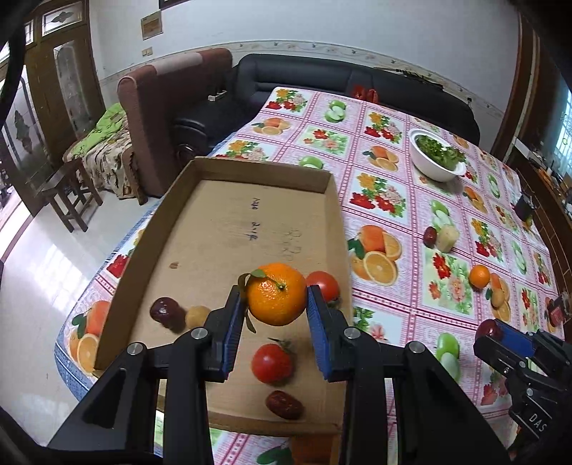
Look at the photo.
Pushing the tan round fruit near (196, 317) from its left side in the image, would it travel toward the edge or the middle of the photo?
The middle
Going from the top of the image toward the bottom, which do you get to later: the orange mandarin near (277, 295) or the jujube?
The jujube
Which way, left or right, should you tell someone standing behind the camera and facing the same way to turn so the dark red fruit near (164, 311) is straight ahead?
Left
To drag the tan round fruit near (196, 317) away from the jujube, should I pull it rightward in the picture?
No
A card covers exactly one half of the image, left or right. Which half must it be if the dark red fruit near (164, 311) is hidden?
Left
